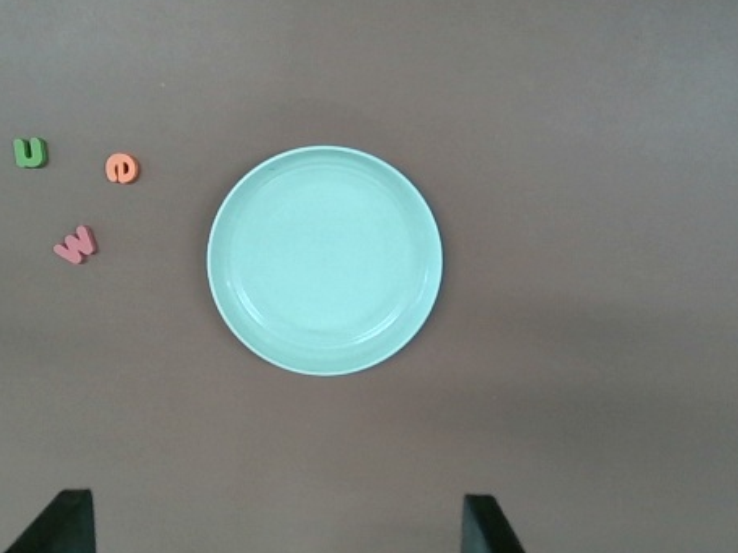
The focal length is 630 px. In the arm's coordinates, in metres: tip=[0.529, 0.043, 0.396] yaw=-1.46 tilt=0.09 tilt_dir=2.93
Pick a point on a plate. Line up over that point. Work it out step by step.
Plate: pixel (323, 253)
Spot straight below the gripper: (321, 257)
Gap right in the picture ≈ 0.002 m
Gap up in the picture ≈ 0.003 m
Picture right, in the arm's axes = (cos(yaw), sin(yaw)) = (cos(-1.46), sin(-1.46)) = (0.111, -0.994)
Picture up, in the arm's axes = (-sin(yaw), cos(yaw)) = (0.994, 0.111)
Move = gap right × picture right + gap up × picture up = 0.002 × (0.111, -0.994) + 0.003 × (0.994, 0.111) = (0.003, -0.002) m
New position = tip + move = (0.529, 0.043) + (0.003, -0.002) = (0.532, 0.041) m
Distance to move = √(0.003² + (-0.002)²) = 0.004 m
Lined up before moving (within 0.02 m)? 0.004 < 0.02, so yes
